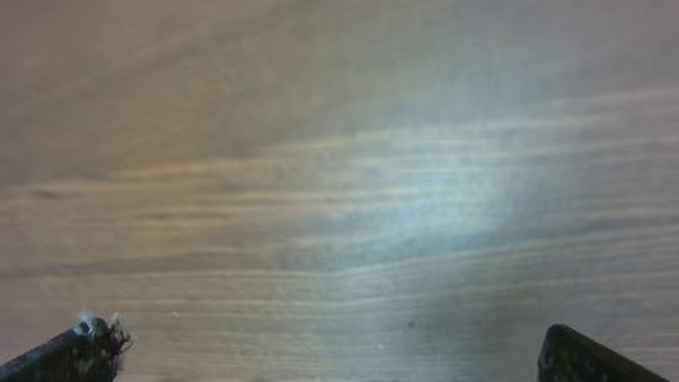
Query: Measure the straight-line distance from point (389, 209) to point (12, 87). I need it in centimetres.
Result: Close to 37.2 centimetres.
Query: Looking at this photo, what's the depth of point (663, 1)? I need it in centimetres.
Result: I'd estimate 24.3 centimetres.
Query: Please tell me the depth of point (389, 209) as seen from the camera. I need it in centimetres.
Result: Roughly 28.0 centimetres.
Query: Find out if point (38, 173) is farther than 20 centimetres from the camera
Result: Yes
